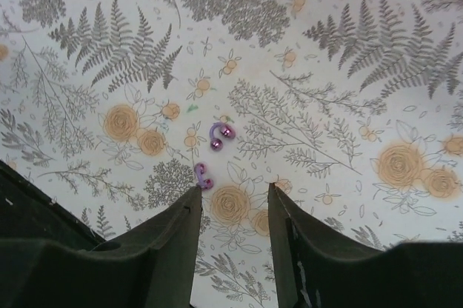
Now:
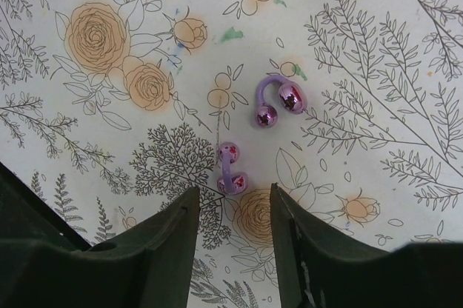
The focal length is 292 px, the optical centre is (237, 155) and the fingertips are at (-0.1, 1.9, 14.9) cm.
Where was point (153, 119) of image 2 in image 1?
[156, 160]
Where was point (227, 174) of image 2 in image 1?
[201, 182]
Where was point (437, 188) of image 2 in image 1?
[317, 165]
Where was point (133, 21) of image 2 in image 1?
[140, 110]
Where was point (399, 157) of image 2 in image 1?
[292, 152]
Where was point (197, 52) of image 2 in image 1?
[176, 120]
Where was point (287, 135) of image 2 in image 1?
[230, 153]
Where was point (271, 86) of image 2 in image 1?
[217, 129]
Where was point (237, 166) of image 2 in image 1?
[206, 176]
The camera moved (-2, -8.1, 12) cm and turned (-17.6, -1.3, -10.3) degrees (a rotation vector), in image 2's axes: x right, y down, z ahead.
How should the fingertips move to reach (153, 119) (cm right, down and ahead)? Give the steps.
Match in image 1: (156, 160)
Lens distortion: small
With the camera's turn undone = (156, 160) rotated by (17.6, 1.3, 10.3) degrees = (168, 54)
Disparity in y = 54 - 119 = -65 px
Pixels from centre = 54 - 155 = -101 px
Depth = (focal length * move down - pixels from centre * move ahead) / disparity = (292 * (-8.1) - (-101) * 12) / (-65) = (-2365.2 - (-1212)) / (-65) = -1153.2 / (-65) = 17.7 cm
Right of the camera = (x - centre x) * depth / focal length = (153 - 237) * 17.7 / 292 = -5.1 cm
Down from the camera = (y - centre y) * depth / focal length = (119 - 155) * 17.7 / 292 = -2.2 cm
From the fingertips = (right, down, depth) - fingertips = (-5.1, -2.2, 17.7) - (-0.1, 1.9, 14.9) = (-5.0, -4.1, 2.8) cm
Between the fingers? no
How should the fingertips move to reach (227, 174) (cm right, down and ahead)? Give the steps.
Match in image 1: (201, 182)
Lens distortion: small
With the camera's turn undone = (201, 182) rotated by (17.6, 1.3, 10.3) degrees = (211, 85)
Disparity in y = 85 - 174 = -89 px
Pixels from centre = 85 - 155 = -70 px
Depth = (focal length * move down - pixels from centre * move ahead) / disparity = (292 * (-8.1) - (-70) * 12) / (-89) = (-2365.2 - (-840)) / (-89) = -1525.2 / (-89) = 17.1 cm
Right of the camera = (x - centre x) * depth / focal length = (227 - 237) * 17.1 / 292 = -0.6 cm
Down from the camera = (y - centre y) * depth / focal length = (174 - 155) * 17.1 / 292 = 1.1 cm
From the fingertips = (right, down, depth) - fingertips = (-0.6, 1.1, 17.1) - (-0.1, 1.9, 14.9) = (-0.5, -0.8, 2.2) cm
Between the fingers? no
